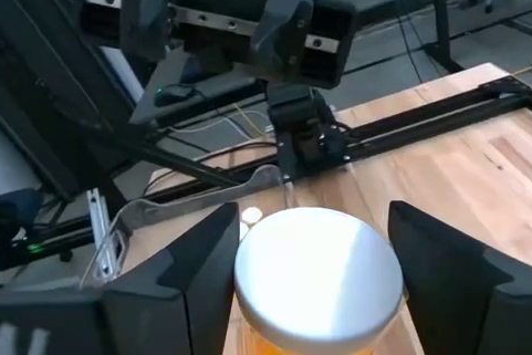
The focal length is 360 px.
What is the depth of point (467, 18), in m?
3.13
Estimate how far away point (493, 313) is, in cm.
6.0
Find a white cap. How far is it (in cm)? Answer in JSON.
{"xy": [317, 267], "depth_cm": 8.8}
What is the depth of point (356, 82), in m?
2.77
